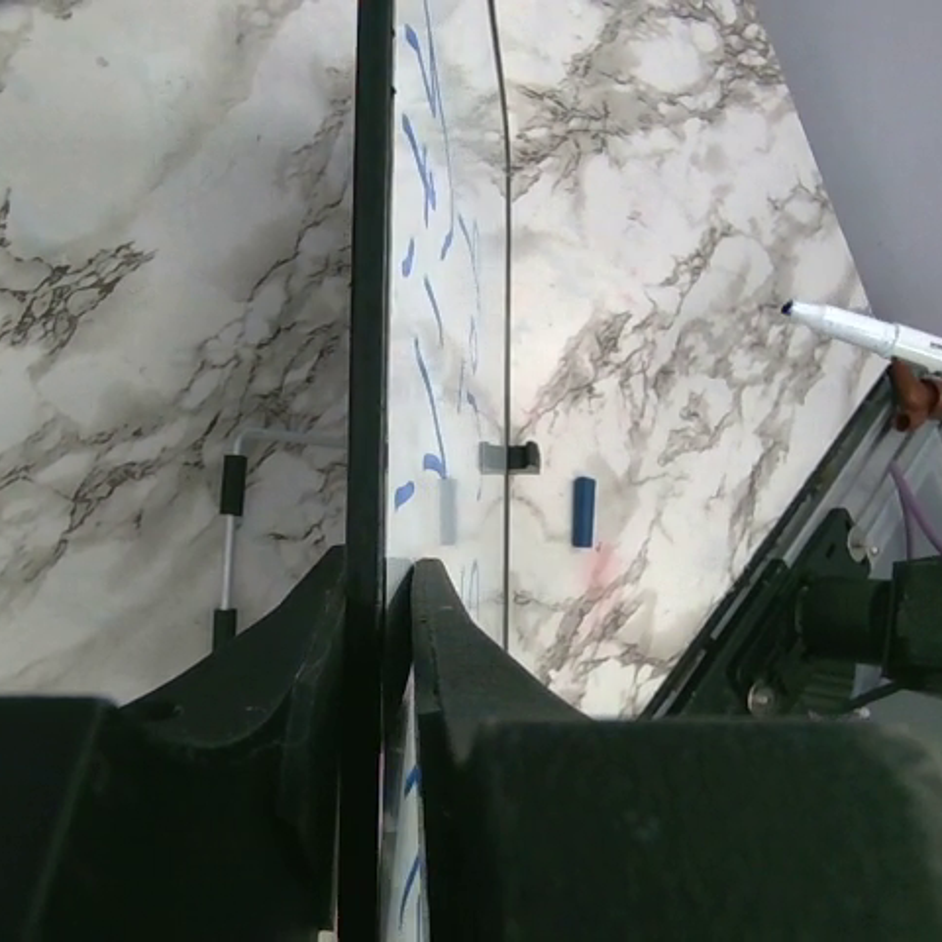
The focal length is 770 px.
Is 30 centimeters more than the distance from the fingertips to the white marker seen at (897, 342)? Return a boolean.

true

